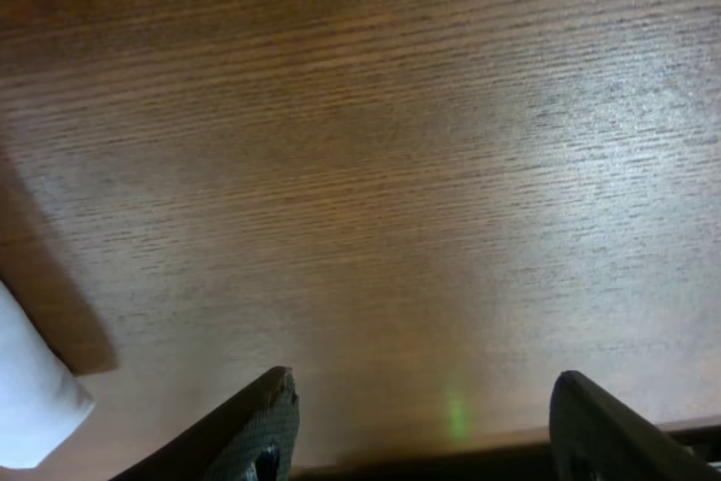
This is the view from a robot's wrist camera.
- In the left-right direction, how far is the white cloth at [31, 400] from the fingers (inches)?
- left by 6.7 inches
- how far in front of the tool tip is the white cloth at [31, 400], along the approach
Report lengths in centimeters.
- 7.4 centimeters
